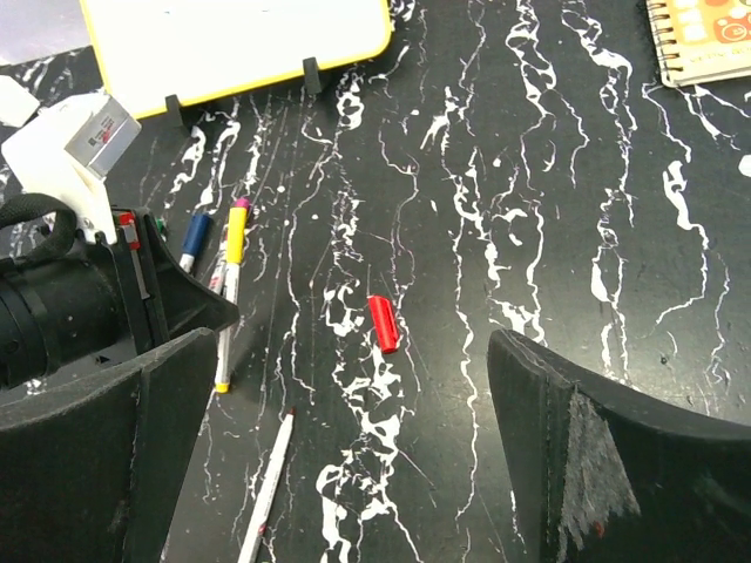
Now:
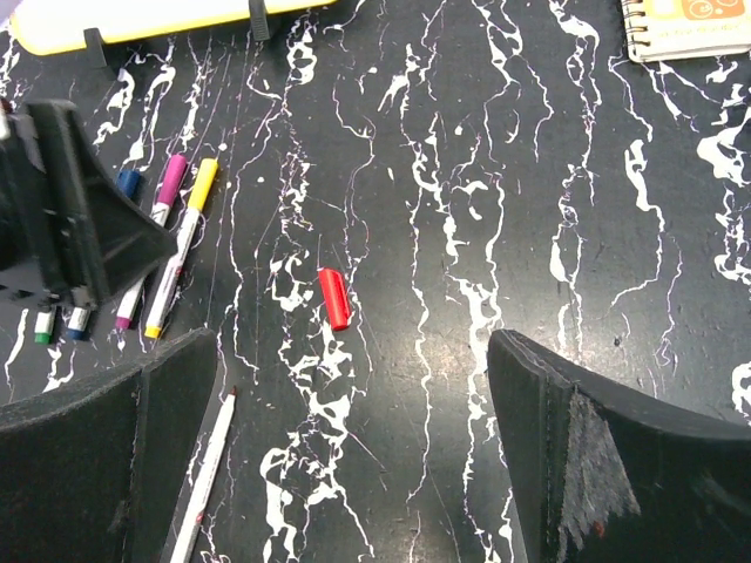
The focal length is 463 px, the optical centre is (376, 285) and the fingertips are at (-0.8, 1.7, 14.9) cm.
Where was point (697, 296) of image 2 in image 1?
[747, 312]
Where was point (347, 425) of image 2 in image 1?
[398, 443]
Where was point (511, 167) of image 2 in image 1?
[549, 194]
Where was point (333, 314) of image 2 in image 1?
[383, 338]
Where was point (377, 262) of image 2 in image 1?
[423, 288]
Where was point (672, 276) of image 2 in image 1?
[720, 293]
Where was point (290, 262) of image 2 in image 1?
[342, 290]
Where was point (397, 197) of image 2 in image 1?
[440, 227]
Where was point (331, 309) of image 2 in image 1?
[380, 333]
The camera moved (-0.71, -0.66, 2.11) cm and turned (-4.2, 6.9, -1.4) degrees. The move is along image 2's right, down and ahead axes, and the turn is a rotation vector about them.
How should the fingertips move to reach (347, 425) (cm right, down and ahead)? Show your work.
Match in image 1: (398, 443)
Lens distortion: small
Without the rotation = (398, 443) rotated by (4.2, -6.9, 1.4) degrees = (339, 406)
Parallax in y = 406 - 425 = -19 px
Pixels from centre = 406 - 285 = 121 px
Depth = (focal length * move down - pixels from centre * move ahead) / parallax = (463 * (-0.66) - 121 * 2.11) / (-19) = (-305.58 - 255.31) / (-19) = -560.89 / (-19) = 29.5 cm
Right of the camera = (x - centre x) * depth / focal length = (347 - 376) * 29.5 / 463 = -1.8 cm
Down from the camera = (y - centre y) * depth / focal length = (425 - 285) * 29.5 / 463 = 8.9 cm
From the fingertips = (right, down, depth) - fingertips = (-1.8, 8.9, 29.5) - (-0.8, 1.7, 14.9) = (-1.0, 7.2, 14.6) cm
Is that point where the fingertips would close? no
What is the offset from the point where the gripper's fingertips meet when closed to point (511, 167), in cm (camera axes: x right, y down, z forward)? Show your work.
Match in image 1: (549, 194)
Lens distortion: small
Without the rotation = (549, 194) rotated by (4.2, -6.9, 1.4) degrees = (493, 166)
Parallax in x = 493 - 511 = -18 px
Pixels from centre = 493 - 376 = 117 px
Depth = (focal length * move right - pixels from centre * move ahead) / parallax = (463 * (-0.71) - 117 * 2.11) / (-18) = (-328.73 - 246.87) / (-18) = -575.6 / (-18) = 32.0 cm
Right of the camera = (x - centre x) * depth / focal length = (511 - 376) * 32.0 / 463 = 9.3 cm
Down from the camera = (y - centre y) * depth / focal length = (167 - 285) * 32.0 / 463 = -8.2 cm
From the fingertips = (right, down, depth) - fingertips = (9.3, -8.2, 32.0) - (-0.8, 1.7, 14.9) = (10.1, -9.9, 17.1) cm
Is that point where the fingertips would close? no
